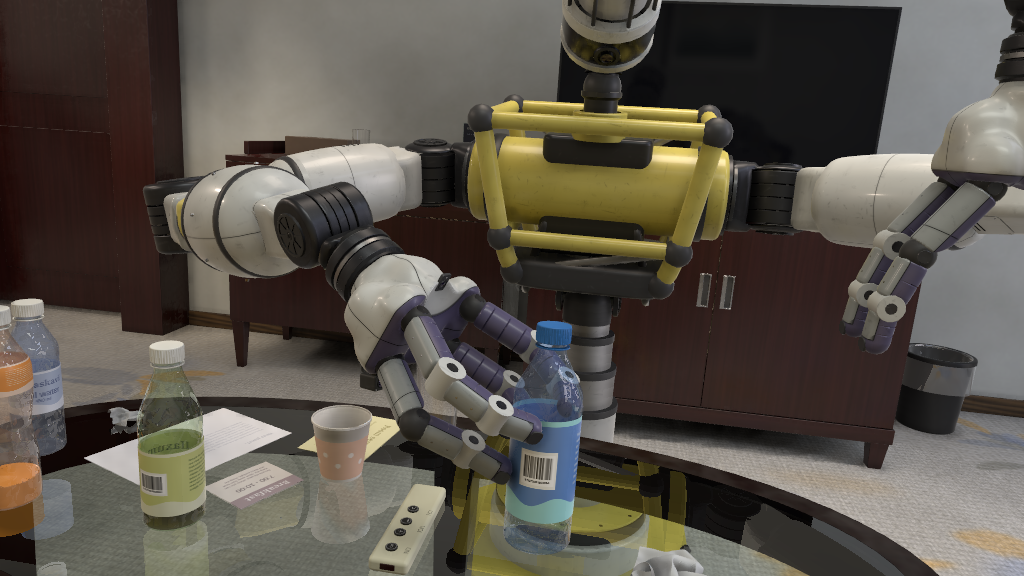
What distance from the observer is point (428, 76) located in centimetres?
280.9

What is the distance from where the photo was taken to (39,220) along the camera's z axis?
3256mm

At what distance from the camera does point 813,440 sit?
2.37 meters

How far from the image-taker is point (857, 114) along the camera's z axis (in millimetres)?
2204

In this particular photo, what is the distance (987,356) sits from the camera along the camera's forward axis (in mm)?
2694

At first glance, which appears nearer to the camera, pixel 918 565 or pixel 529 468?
pixel 529 468

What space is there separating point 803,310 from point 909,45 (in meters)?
1.18

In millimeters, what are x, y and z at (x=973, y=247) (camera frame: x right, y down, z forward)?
(1753, -154, 2621)

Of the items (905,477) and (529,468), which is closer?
(529,468)

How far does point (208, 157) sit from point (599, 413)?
232.4 centimetres

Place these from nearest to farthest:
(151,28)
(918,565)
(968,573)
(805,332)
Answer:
(918,565) → (968,573) → (805,332) → (151,28)

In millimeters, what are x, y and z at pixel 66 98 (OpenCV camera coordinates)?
(-2009, -855, 3112)

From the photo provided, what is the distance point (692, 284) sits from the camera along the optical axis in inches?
84.39

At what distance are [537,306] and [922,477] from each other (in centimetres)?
130.9

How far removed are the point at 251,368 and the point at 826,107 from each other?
2273 millimetres

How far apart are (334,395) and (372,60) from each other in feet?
4.48

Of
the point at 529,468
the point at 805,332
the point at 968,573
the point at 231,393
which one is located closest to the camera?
the point at 529,468

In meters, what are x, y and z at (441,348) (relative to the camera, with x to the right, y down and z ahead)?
(-0.064, 0.055, 0.625)

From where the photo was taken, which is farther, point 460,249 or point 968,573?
point 460,249

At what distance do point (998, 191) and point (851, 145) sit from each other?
1.79m

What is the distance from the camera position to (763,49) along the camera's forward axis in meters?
2.22

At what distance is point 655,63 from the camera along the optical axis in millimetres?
2299

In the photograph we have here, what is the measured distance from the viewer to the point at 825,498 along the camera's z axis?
197.5cm
